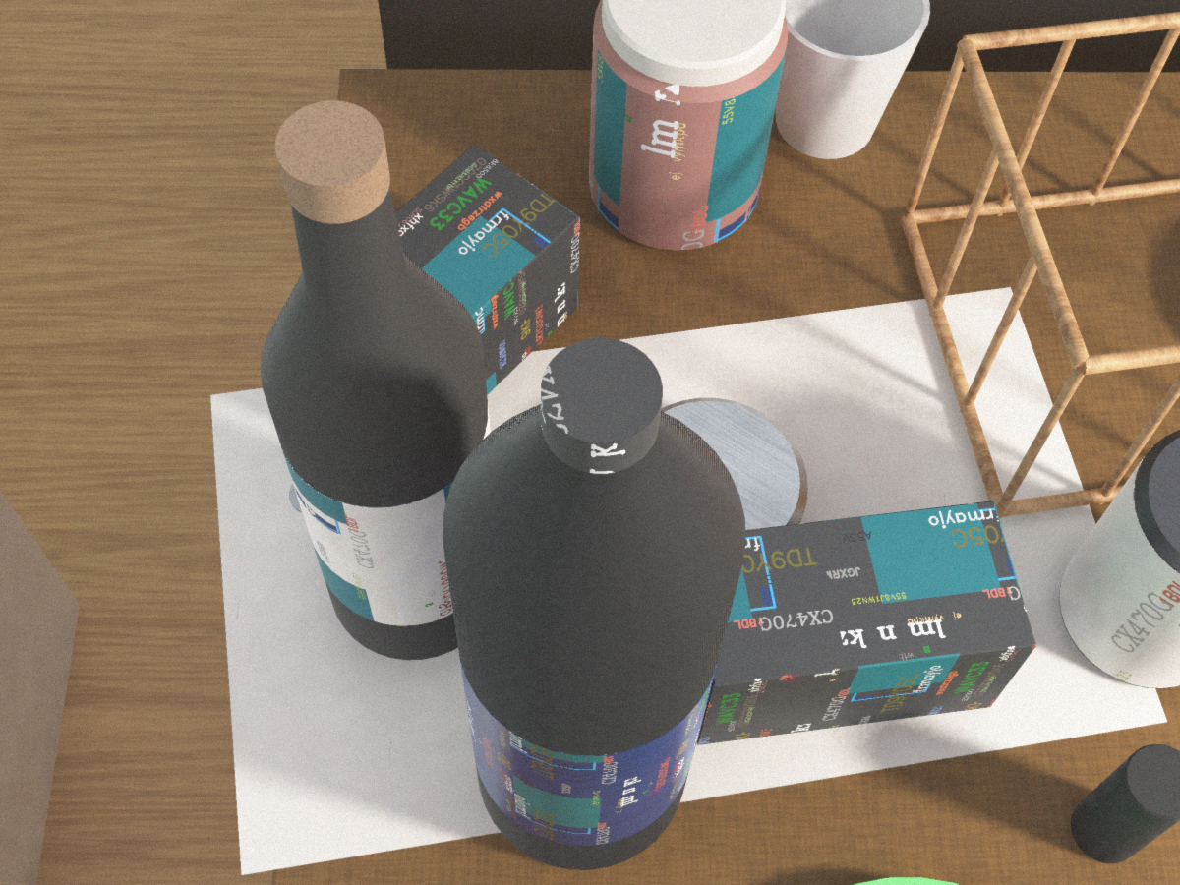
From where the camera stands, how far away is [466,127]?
32.18 inches

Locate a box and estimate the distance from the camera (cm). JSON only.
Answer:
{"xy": [868, 623], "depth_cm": 60.7}

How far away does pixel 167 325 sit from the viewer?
5.456 ft

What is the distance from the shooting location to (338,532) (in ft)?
1.868

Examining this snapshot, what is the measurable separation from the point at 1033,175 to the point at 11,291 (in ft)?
4.010

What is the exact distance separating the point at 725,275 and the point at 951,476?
151 mm

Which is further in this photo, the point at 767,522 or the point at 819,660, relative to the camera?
the point at 767,522

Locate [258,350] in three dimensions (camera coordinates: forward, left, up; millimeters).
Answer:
(1651, 353, 98)

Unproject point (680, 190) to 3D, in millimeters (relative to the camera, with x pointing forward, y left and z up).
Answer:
(733, -43, 119)

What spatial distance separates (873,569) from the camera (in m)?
0.618

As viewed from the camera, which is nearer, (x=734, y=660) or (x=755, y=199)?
(x=734, y=660)

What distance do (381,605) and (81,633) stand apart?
3.182ft

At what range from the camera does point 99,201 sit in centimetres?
174.0

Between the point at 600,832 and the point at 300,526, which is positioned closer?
the point at 600,832

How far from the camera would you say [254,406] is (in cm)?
73.3

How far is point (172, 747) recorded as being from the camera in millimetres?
1442

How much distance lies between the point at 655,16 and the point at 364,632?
29.4 centimetres

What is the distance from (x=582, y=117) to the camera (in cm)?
82.2
